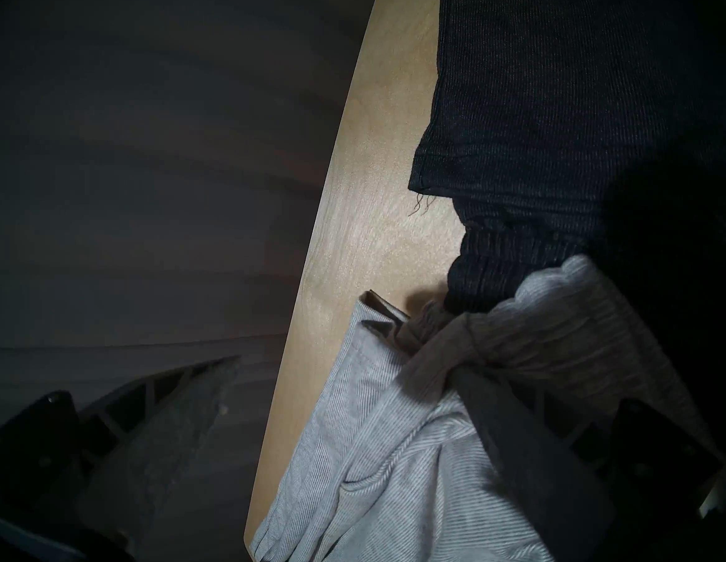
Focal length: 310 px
- distance camera the spot at pixel (x=269, y=434)
Answer in meters. A rough figure will do.
= 0.35
- Who's farther from the camera here, the spot at pixel (x=384, y=269) or the spot at pixel (x=257, y=176)?
= spot at pixel (x=257, y=176)
- Using depth, how far is the spot at pixel (x=445, y=397) from the spot at pixel (x=458, y=130)? Answer in meters. A rough figure will do.
= 0.13
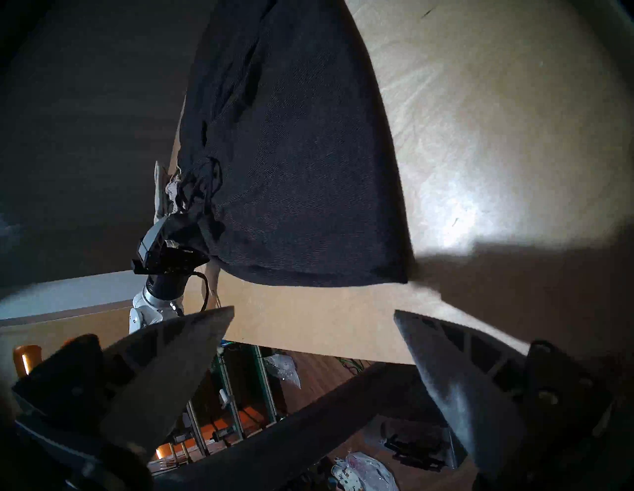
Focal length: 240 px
- distance camera the spot at pixel (x=265, y=153)
Answer in meters. A rough figure will do.
= 0.24
- Who's farther from the camera here, the spot at pixel (x=309, y=83) or the spot at pixel (x=202, y=44)?
= spot at pixel (x=202, y=44)
- Using depth, how far is the spot at pixel (x=309, y=83) from the spot at pixel (x=202, y=44)? Answer in meters. A rough figure will do.
= 0.34
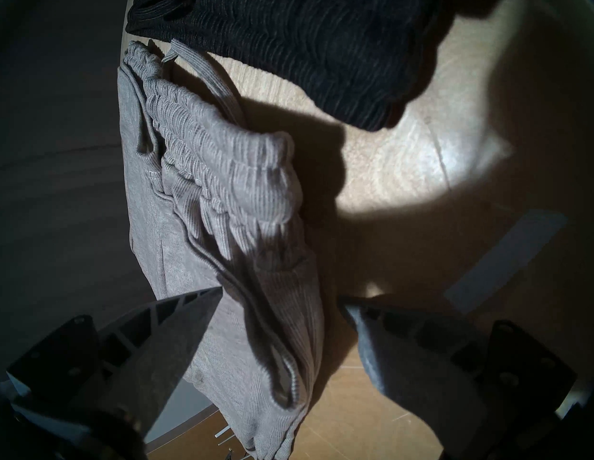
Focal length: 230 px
- distance camera the spot at pixel (x=327, y=334)
Answer in meters. A rough figure will do.
= 0.12
- Who's farther from the camera here, the spot at pixel (x=423, y=329) or the spot at pixel (x=117, y=253)?
= spot at pixel (x=117, y=253)
- Using depth, how far is the spot at pixel (x=179, y=421) from the spot at pixel (x=423, y=329)? Answer in meters. A rough figure will do.
= 1.50
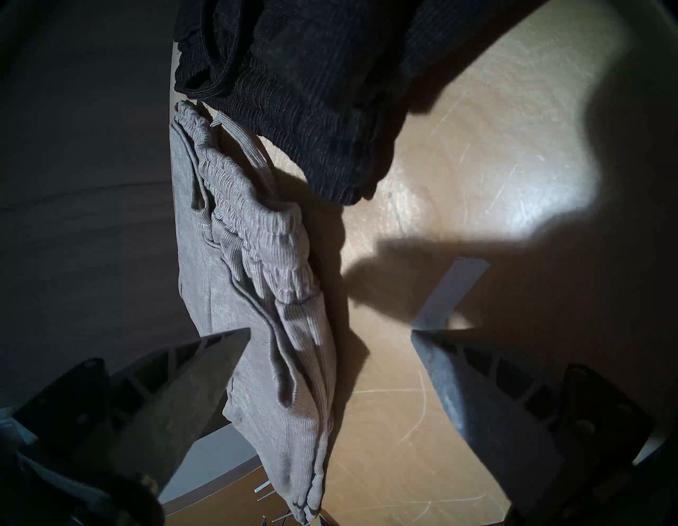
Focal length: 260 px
- distance camera the spot at pixel (x=470, y=125)
Answer in meters. A rough figure will do.
= 0.08
- Who's farther from the camera here, the spot at pixel (x=522, y=344) or the spot at pixel (x=339, y=486)?
= spot at pixel (x=339, y=486)
- Using depth, how far is the spot at pixel (x=339, y=486) from the spot at pixel (x=522, y=344)? Answer in meters. A rough figure will do.
= 0.25
